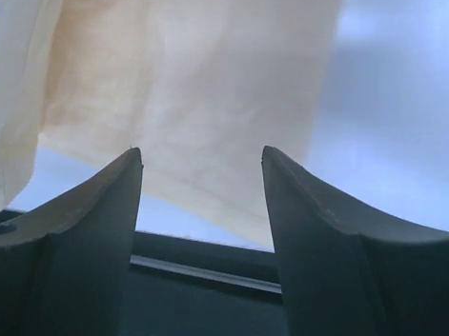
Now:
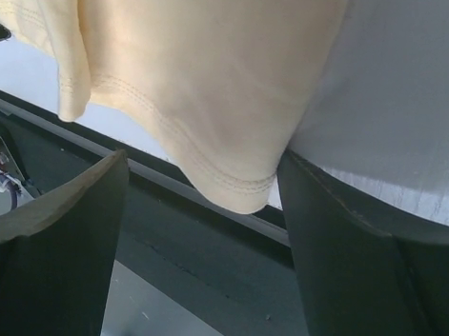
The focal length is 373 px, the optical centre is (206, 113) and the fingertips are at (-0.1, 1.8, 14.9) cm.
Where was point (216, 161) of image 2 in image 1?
[249, 207]
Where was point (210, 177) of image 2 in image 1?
[245, 222]
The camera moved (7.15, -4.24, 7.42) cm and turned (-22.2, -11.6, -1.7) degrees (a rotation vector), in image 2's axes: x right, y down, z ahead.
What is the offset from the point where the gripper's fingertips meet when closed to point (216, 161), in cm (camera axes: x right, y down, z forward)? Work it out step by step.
Same point in image 1: (249, 207)
Lens distortion: small
With the camera's turn undone = (249, 207) rotated by (22.2, 11.6, 1.7) degrees = (327, 63)
Shift in x = 327 − 216 = 111 px
Pixels from centre = 327 − 206 = 121 px
Depth = (focal length × move right − pixels from centre × move ahead) ÷ shift = (373 × 7.15 − 121 × 7.42) ÷ 111 = (2666.95 − 897.82) ÷ 111 = 1769.13 ÷ 111 = 15.9 cm
Right of the camera = (x − centre x) × depth ÷ focal length = (216 − 206) × 15.9 ÷ 373 = 0.4 cm
Down from the camera = (y − centre y) × depth ÷ focal length = (161 − 113) × 15.9 ÷ 373 = 2.0 cm
From the fingertips = (right, down, depth) − fingertips = (0.4, 2.0, 15.9) − (-0.1, 1.8, 14.9) = (0.5, 0.2, 1.0) cm
If I closed now, would that point be between the fingertips? yes
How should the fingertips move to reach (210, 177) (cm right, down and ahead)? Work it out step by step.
Same point in image 1: (245, 222)
Lens distortion: small
With the camera's turn undone = (245, 222) rotated by (22.2, 11.6, 1.7) degrees = (321, 78)
Shift in x = 321 − 210 = 111 px
Pixels from centre = 321 − 206 = 115 px
Depth = (focal length × move right − pixels from centre × move ahead) ÷ shift = (373 × 7.15 − 115 × 7.42) ÷ 111 = (2666.95 − 853.3) ÷ 111 = 1813.65 ÷ 111 = 16.3 cm
Right of the camera = (x − centre x) × depth ÷ focal length = (210 − 206) × 16.3 ÷ 373 = 0.2 cm
Down from the camera = (y − centre y) × depth ÷ focal length = (177 − 113) × 16.3 ÷ 373 = 2.8 cm
From the fingertips = (right, down, depth) − fingertips = (0.2, 2.8, 16.3) − (-0.1, 1.8, 14.9) = (0.3, 1.0, 1.4) cm
If I closed now, would that point be between the fingertips? no
